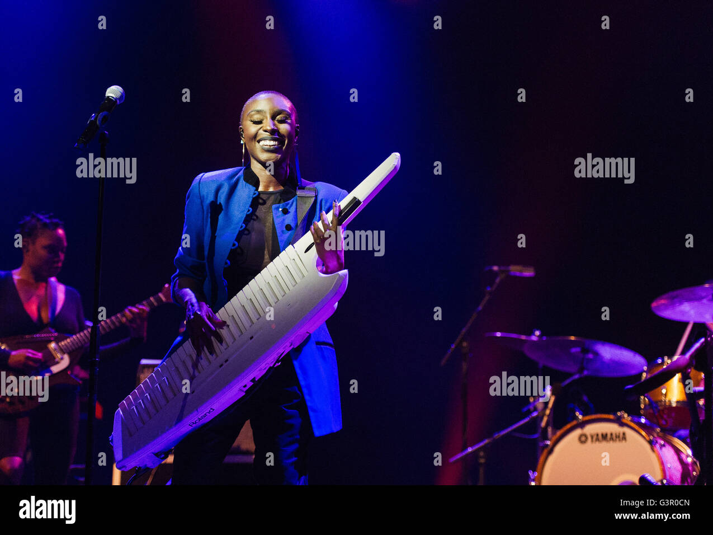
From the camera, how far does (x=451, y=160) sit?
5061 mm

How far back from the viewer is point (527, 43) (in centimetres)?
501

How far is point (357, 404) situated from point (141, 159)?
2440 mm

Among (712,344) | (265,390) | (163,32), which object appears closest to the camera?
(265,390)

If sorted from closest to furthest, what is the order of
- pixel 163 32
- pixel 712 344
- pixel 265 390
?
pixel 265 390
pixel 712 344
pixel 163 32

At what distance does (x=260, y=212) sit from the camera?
2927 mm

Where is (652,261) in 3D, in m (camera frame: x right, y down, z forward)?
(2.36, -0.05, 5.35)

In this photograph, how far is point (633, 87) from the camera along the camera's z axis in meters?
5.08

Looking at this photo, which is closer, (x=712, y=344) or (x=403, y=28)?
(x=712, y=344)

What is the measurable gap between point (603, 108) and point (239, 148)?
2778 millimetres

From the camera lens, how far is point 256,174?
9.99 feet

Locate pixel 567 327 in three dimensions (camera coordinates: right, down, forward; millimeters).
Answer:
(1718, 489, 5458)

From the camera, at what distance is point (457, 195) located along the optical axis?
17.0ft

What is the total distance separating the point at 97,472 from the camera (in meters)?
4.93

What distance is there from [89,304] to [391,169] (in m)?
3.42

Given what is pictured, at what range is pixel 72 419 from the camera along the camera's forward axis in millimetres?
4604

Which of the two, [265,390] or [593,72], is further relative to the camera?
[593,72]

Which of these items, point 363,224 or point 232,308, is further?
point 363,224

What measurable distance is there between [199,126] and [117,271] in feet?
4.09

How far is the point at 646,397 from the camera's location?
474 centimetres

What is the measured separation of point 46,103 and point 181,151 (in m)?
1.09

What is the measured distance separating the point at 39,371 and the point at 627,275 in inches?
176

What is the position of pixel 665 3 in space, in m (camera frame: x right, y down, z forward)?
(2.29, -1.95, 4.96)
